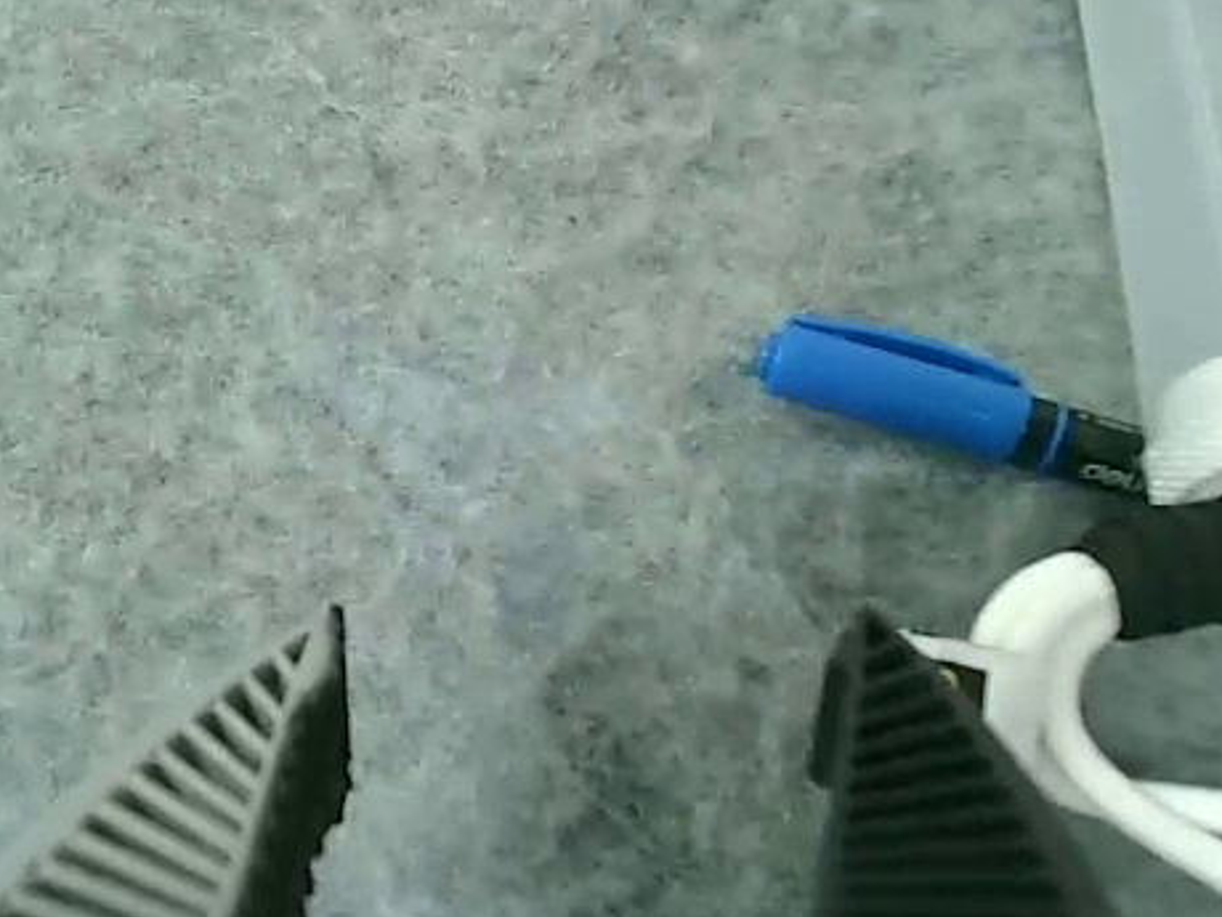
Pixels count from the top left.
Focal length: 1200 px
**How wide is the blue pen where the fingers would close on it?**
15 millimeters.

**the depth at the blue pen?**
178 millimeters.

